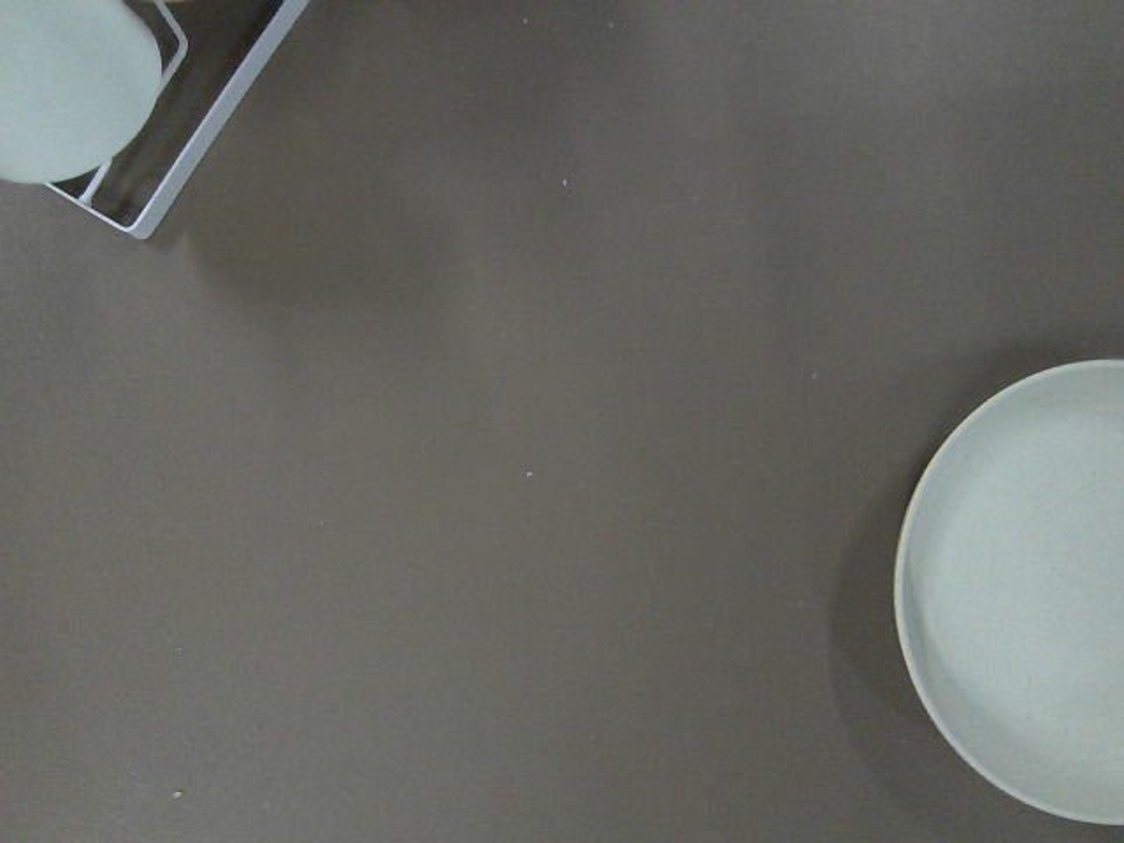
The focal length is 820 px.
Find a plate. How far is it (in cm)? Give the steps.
Pixel: (1035, 589)
Endpoints: (1008, 387), (1008, 794)
Span in the image = 794 − 387 = 407 px
Real span ≈ 17.8 cm
Distance = focal length × real span ÷ span in the image = 820 × 17.8 ÷ 407 = 35.9 cm
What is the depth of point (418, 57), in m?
0.354
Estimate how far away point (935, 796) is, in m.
0.358
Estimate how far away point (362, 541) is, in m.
0.348
